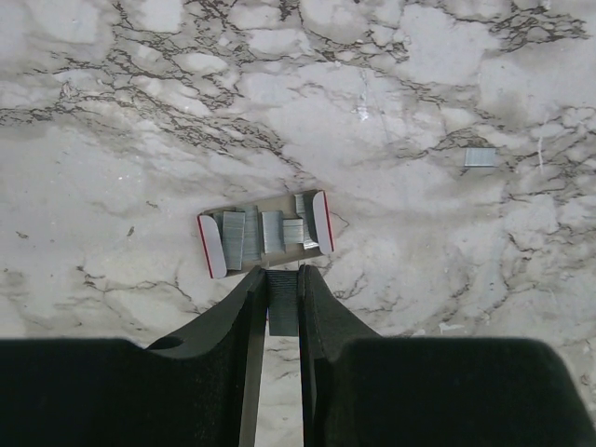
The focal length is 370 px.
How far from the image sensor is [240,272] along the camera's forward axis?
8.79 inches

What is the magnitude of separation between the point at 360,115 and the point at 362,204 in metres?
0.05

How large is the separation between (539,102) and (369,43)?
0.397 feet

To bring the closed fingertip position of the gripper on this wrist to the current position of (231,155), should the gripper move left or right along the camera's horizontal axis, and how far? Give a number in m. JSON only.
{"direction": "left", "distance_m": 0.032}

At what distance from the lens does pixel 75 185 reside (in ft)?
0.64

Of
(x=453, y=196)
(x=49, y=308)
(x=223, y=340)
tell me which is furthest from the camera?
(x=453, y=196)

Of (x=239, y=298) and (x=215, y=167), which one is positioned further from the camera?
(x=215, y=167)

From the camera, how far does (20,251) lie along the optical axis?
19.8cm

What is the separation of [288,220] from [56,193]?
127 millimetres

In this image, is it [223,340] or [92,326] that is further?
[92,326]

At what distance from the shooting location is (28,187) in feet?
0.63

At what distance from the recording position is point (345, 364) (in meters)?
0.04

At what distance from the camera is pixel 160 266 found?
0.702ft

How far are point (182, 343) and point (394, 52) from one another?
0.20 meters

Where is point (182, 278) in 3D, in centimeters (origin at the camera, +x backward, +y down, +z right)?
(-21.8, 3.0, -7.1)

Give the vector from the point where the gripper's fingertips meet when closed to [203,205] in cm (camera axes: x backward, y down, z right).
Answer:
(-6.1, -3.2, -4.9)

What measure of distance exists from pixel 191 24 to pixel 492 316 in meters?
0.27

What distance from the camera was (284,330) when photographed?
0.14m

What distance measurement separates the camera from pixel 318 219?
0.21 metres

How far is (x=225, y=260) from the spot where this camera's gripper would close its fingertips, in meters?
0.08

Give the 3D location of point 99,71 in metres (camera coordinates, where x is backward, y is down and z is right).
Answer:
(-0.185, -0.080, -0.103)

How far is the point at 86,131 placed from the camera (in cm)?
19.0

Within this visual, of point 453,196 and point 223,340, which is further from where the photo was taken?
point 453,196

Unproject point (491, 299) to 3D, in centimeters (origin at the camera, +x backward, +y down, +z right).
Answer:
(-26.2, 5.1, 13.7)

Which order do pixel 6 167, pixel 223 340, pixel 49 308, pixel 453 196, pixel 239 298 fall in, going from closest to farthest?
pixel 223 340 < pixel 239 298 < pixel 6 167 < pixel 49 308 < pixel 453 196

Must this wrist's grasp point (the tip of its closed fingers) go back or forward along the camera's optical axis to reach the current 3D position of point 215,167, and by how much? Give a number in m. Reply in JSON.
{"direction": "forward", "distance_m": 0.057}

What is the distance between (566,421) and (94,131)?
0.22 meters
